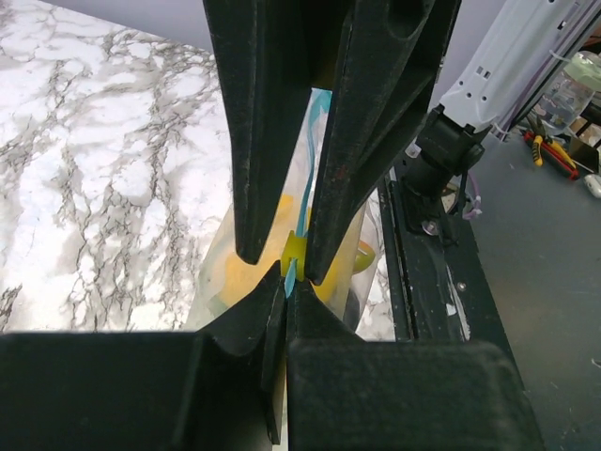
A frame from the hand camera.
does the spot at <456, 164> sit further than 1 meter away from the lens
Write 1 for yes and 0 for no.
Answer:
0
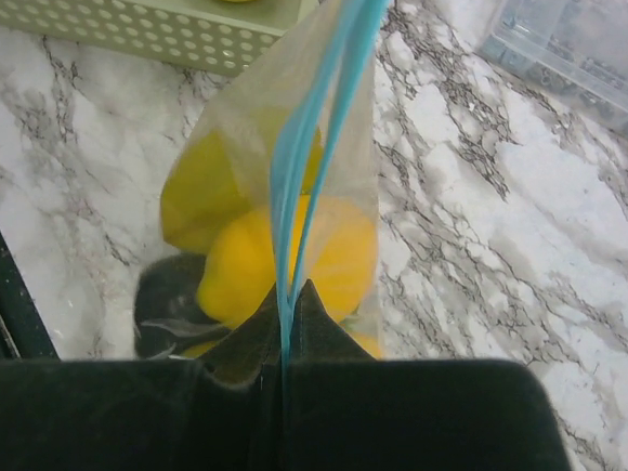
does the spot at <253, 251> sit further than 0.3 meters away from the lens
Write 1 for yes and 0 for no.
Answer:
0
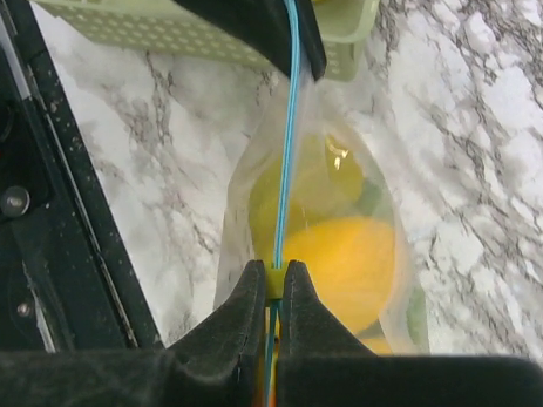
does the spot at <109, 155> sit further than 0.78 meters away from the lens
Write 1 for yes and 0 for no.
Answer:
0
